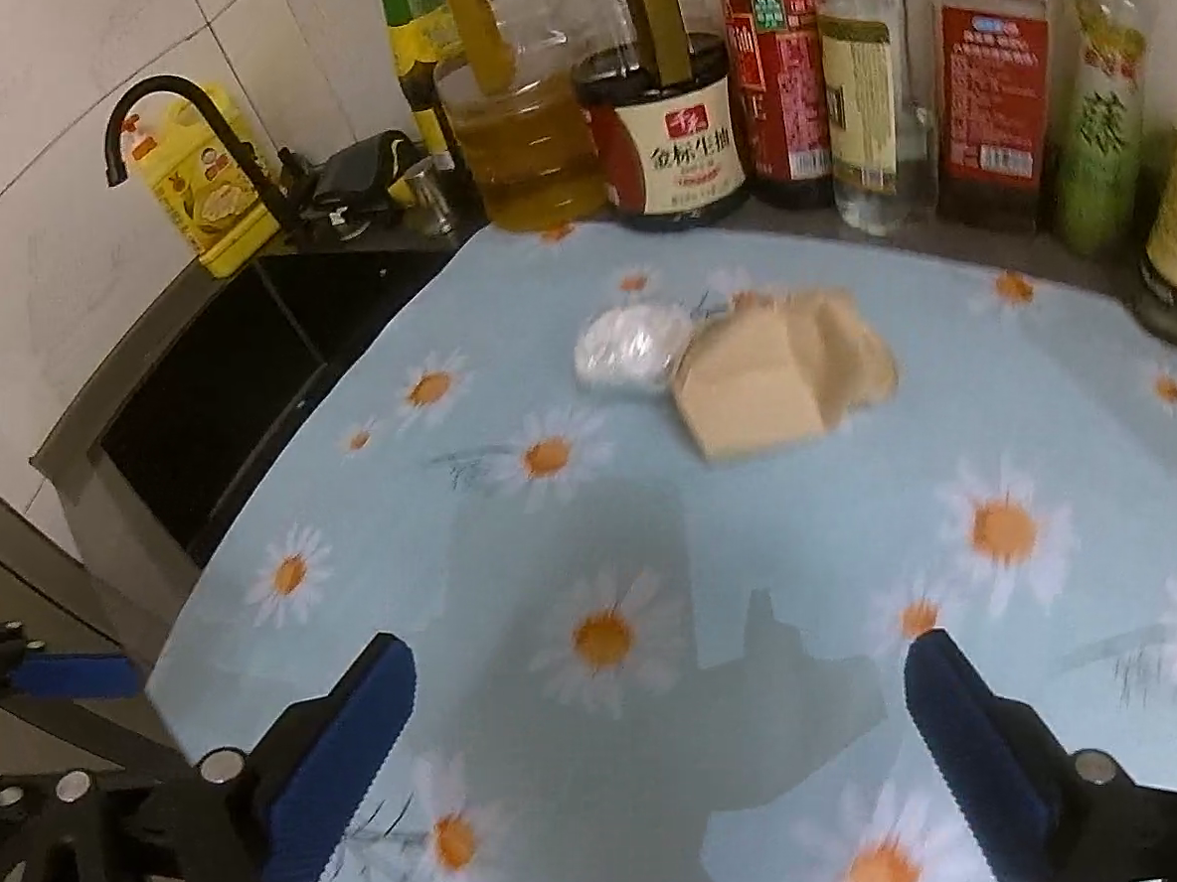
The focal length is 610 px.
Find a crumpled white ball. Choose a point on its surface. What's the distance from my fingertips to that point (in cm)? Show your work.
Where the fingertips would meet: at (660, 641), depth ≈ 12.9 cm
Crumpled white ball: at (629, 347), depth ≈ 25.9 cm
Ahead = object depth - fingertip depth = 25.9 - 12.9 = 13.0 cm
Right of the fingertips ≈ -1.2 cm
Down from the fingertips ≈ -9.1 cm
Total distance = √(ahead² + right² + down²) = √(13.0² + (-1.2)² + (-9.1)²) = 15.9 cm
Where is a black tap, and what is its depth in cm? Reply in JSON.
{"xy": [247, 159], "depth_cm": 50.0}
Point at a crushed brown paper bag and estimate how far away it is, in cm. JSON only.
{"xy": [777, 384], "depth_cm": 24.2}
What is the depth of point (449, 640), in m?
0.240
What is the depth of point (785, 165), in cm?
33.6
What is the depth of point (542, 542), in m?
0.258
